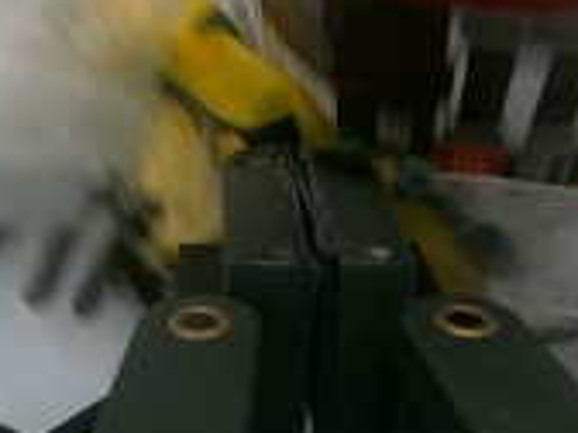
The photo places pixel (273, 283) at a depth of 7.8 cm.
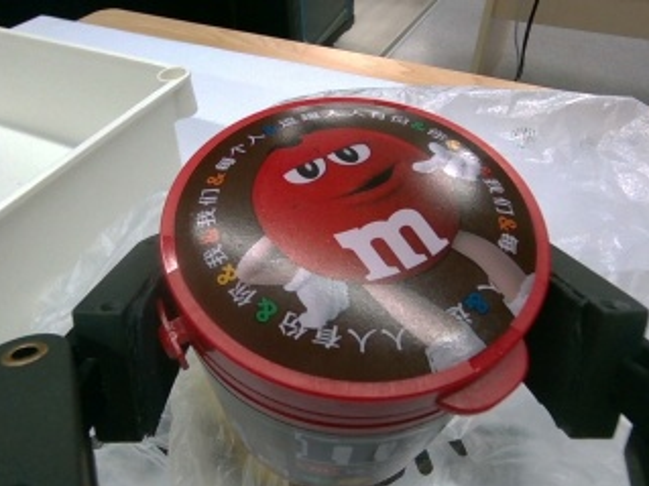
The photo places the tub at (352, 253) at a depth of 7.6 cm.
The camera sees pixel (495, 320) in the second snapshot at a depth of 7.0 cm.
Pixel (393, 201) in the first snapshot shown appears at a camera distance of 9.5 cm.
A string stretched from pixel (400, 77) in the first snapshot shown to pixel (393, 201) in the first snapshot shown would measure 1.7 cm.
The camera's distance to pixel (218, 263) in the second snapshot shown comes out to 7.5 cm.
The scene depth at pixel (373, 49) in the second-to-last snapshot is 9.9 cm.
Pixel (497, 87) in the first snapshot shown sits 9.6 cm from the camera.
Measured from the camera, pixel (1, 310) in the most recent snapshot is 19.6 cm away.
